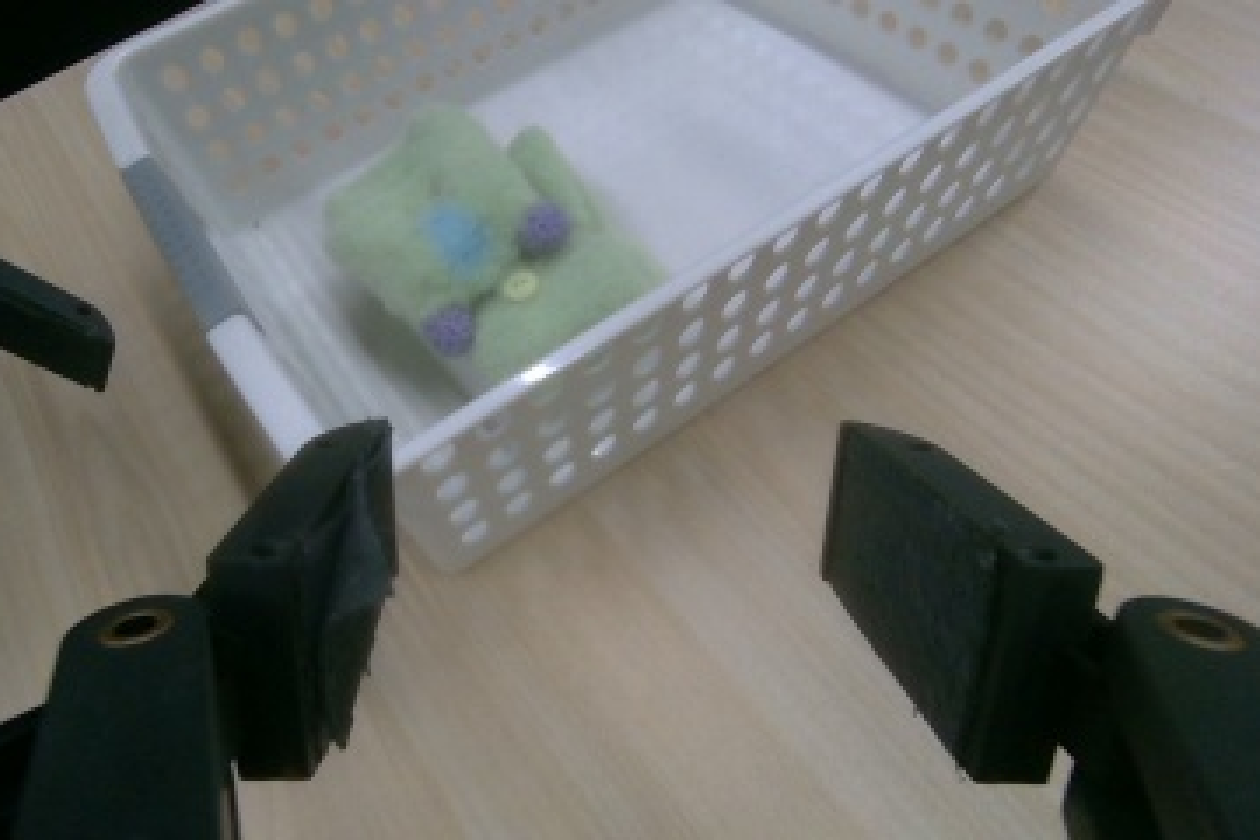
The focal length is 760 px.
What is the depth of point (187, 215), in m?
0.214
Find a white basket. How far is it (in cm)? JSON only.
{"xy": [796, 134], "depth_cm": 31.3}
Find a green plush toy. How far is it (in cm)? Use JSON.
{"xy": [467, 232], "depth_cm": 23.6}
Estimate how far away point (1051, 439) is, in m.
0.232
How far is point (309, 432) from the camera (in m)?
0.166
